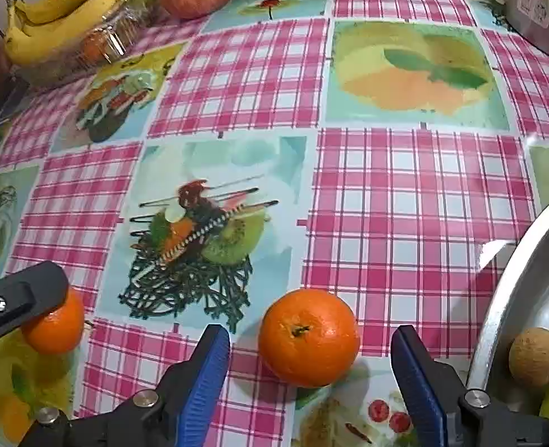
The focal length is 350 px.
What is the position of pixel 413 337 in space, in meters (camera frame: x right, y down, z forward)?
(0.041, 0.034, 0.093)

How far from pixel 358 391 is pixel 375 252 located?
0.065 meters

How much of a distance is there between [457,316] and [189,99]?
8.81 inches

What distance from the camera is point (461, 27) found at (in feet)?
0.711

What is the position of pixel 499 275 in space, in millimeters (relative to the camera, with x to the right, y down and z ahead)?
(107, 24, 137)

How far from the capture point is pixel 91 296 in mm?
190

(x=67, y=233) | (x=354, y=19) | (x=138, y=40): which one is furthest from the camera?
(x=138, y=40)

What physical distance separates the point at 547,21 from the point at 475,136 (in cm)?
14.3

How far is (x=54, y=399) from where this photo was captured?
16.6 centimetres

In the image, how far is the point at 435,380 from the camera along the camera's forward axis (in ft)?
0.239

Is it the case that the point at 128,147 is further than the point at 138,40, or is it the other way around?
the point at 138,40

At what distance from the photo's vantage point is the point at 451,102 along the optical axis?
0.602 feet

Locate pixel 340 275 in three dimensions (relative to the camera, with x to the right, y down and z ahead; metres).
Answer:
(0.031, 0.024, 0.158)

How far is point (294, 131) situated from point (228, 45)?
4.80 inches

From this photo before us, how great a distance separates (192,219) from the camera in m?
0.193

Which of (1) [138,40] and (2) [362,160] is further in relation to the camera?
(1) [138,40]

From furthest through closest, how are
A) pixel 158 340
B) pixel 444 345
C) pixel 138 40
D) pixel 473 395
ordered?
pixel 138 40, pixel 158 340, pixel 444 345, pixel 473 395

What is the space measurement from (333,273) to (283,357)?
0.053 meters

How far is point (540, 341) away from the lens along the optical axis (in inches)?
3.97

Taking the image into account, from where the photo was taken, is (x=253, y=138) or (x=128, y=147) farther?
(x=128, y=147)

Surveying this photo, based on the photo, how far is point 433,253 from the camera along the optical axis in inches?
5.92

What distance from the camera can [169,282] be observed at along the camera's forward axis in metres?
0.180

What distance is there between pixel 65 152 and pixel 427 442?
31.7 centimetres
